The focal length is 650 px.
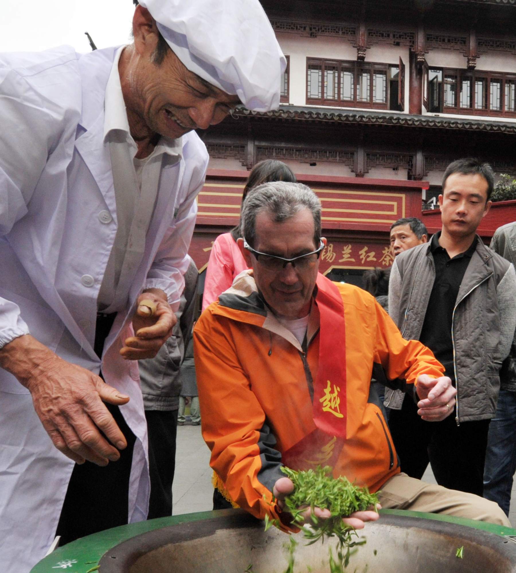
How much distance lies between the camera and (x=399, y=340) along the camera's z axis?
2221 millimetres

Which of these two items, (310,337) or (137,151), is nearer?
(137,151)

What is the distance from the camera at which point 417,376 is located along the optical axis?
2.04 metres

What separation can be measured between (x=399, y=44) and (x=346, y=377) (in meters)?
14.7

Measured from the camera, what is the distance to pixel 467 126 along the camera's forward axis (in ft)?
43.8

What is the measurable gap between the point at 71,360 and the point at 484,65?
52.7 feet

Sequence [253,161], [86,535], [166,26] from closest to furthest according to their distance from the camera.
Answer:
1. [166,26]
2. [86,535]
3. [253,161]

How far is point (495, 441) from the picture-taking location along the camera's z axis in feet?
12.2

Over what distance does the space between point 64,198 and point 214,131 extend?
39.0 feet

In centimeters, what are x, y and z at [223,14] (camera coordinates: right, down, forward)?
(-8, -62, 149)

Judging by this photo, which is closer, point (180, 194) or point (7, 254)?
point (7, 254)

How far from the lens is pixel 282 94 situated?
14.9 metres

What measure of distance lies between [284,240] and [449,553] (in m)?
0.97

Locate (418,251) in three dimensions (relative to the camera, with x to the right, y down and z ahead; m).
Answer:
(0.87, -0.19, 3.53)

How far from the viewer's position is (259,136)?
13.2 meters

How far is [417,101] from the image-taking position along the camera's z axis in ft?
49.6

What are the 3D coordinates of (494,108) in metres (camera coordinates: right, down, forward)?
(5.67, -4.26, 15.48)

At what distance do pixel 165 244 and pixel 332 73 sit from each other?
13831 mm

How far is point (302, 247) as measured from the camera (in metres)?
1.99

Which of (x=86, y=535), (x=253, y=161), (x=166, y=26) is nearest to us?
(x=166, y=26)

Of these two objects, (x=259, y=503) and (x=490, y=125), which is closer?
(x=259, y=503)

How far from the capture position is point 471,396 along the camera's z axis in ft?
10.3

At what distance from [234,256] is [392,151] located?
37.4 ft
